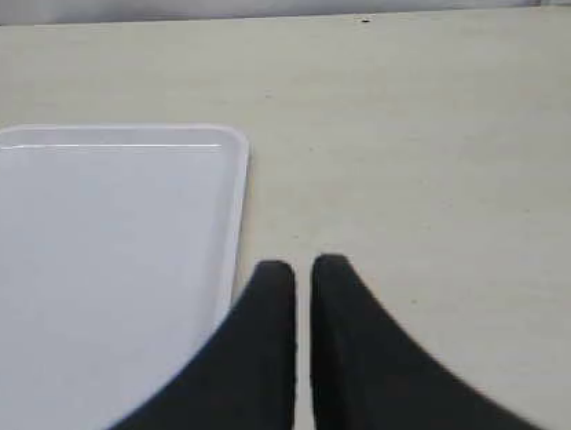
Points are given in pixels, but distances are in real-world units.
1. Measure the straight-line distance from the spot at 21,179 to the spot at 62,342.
Around 15.7 centimeters.
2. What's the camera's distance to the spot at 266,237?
About 41.7 centimeters.
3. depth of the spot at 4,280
39.2 centimeters or so.
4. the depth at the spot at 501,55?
The spot at 501,55 sits about 59.9 centimeters away.
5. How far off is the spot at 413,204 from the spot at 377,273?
Looks like 6.9 centimeters.
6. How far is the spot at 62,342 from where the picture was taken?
35.8 centimeters.
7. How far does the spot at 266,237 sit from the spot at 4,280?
15.2 centimeters
